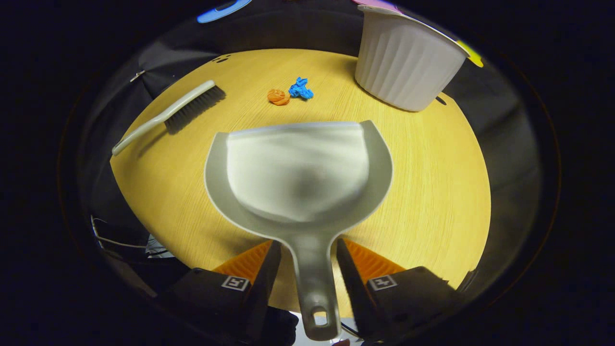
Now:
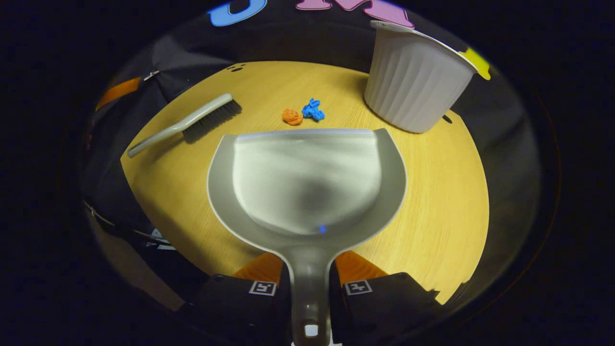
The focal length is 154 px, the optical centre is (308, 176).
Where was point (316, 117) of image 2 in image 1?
[305, 96]
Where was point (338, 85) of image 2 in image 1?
[327, 67]
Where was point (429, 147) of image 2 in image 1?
[426, 127]
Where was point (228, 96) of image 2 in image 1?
[211, 82]
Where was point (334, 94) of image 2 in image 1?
[322, 75]
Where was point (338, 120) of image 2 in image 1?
[328, 99]
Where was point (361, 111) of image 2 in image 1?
[352, 90]
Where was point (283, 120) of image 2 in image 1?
[269, 101]
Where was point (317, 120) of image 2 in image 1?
[305, 99]
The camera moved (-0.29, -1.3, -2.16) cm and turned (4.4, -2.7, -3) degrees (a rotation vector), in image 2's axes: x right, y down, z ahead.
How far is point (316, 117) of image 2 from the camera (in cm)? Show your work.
In image 1: (305, 96)
Lens distortion: too large to triangulate
Depth ≈ 25.7 cm
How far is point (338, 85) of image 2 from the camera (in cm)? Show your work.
In image 1: (327, 67)
Lens distortion: too large to triangulate
Depth ≈ 35.4 cm
